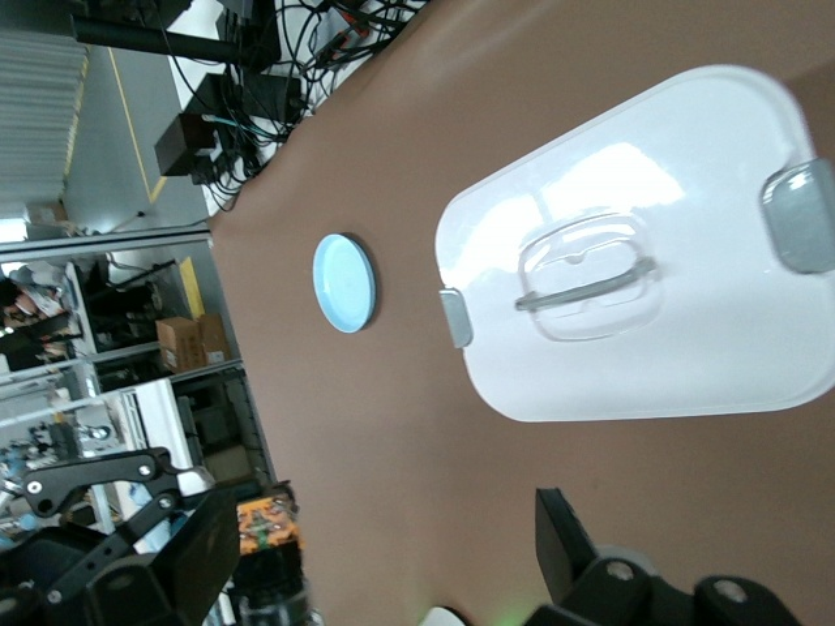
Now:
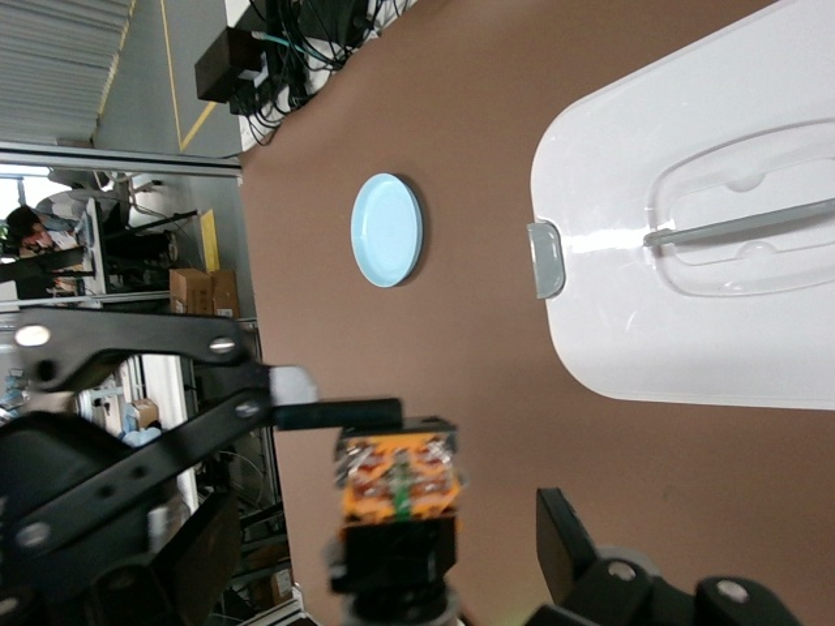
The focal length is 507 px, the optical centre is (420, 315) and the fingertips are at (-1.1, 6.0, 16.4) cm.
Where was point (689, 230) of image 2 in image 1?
[544, 297]
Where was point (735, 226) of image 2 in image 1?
[572, 294]
